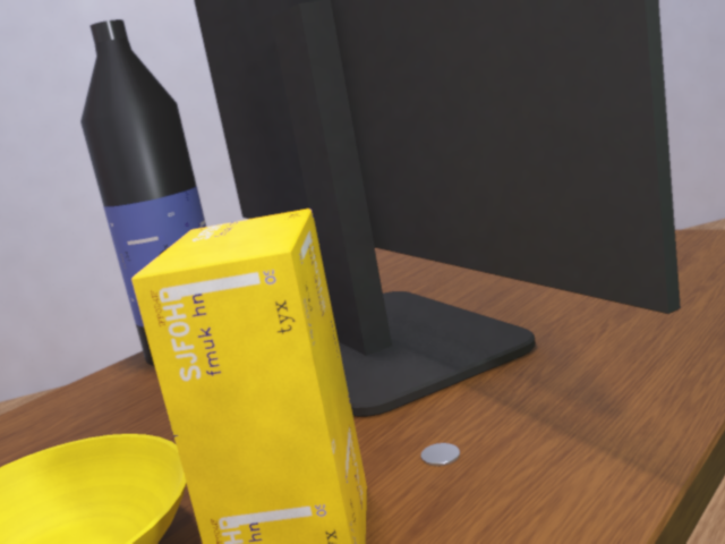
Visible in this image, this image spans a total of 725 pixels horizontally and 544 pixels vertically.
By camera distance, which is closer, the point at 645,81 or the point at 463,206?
the point at 645,81

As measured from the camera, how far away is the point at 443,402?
0.49m

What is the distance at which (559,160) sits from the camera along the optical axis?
360mm

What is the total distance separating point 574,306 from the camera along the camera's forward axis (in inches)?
24.47

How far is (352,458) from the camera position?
0.36m

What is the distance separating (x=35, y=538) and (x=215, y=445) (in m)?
0.18

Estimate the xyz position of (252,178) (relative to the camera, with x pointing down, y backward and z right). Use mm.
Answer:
(-102, -768, -121)

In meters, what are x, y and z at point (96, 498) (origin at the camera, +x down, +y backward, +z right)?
(0.136, -0.418, -0.160)

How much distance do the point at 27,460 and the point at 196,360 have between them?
0.21 m

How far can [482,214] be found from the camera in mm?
427

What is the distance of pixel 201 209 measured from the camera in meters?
0.66

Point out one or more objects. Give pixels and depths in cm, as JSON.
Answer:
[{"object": "box", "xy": [256, 383], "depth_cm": 28.6}, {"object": "monitor", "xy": [451, 161], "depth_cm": 43.9}, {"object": "bottle", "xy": [137, 159], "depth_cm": 60.5}, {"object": "coin", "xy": [440, 455], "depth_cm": 41.8}]

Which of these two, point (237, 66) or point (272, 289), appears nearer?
point (272, 289)

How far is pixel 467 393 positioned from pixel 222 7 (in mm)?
459

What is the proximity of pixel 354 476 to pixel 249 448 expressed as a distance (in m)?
0.08

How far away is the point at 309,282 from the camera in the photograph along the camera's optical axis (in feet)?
1.01

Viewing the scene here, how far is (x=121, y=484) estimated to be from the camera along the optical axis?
1.376ft

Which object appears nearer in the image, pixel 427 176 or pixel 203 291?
pixel 203 291
